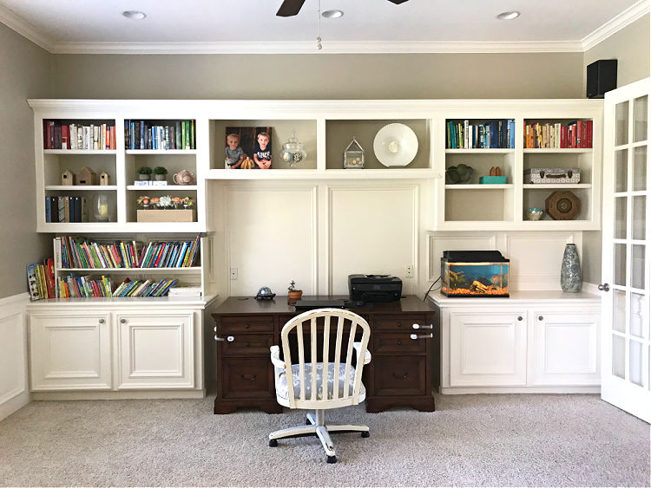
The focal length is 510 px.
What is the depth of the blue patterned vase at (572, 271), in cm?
414.1
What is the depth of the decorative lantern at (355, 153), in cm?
406.6
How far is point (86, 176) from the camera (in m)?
4.004
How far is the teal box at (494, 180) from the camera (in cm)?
403.9
